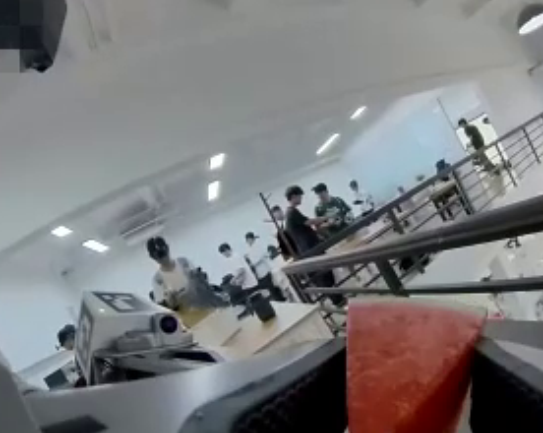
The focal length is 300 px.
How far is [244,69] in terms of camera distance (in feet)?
9.238

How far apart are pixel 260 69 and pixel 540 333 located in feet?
9.930

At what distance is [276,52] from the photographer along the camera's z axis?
2905 millimetres

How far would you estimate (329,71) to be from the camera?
3.036 meters

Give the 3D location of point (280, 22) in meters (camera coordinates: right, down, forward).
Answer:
(-0.054, -2.016, 2.945)

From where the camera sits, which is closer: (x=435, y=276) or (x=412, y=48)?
(x=435, y=276)

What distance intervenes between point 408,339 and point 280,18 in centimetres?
353.9

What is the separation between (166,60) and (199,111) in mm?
571

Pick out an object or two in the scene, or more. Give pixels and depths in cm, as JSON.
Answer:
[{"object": "red wedge", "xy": [408, 394], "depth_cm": 7.1}]

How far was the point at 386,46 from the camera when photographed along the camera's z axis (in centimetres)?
325.8

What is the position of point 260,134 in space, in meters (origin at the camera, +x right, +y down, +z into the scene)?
(-0.122, -0.735, 2.811)

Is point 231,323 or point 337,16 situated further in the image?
point 337,16

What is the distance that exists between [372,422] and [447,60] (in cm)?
481.2

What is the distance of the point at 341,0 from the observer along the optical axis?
3143mm

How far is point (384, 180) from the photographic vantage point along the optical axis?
5.332 m

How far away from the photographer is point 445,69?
3471 mm

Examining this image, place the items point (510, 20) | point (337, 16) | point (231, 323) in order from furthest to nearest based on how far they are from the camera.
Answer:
point (510, 20), point (337, 16), point (231, 323)

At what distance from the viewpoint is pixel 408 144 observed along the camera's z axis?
490.9 centimetres
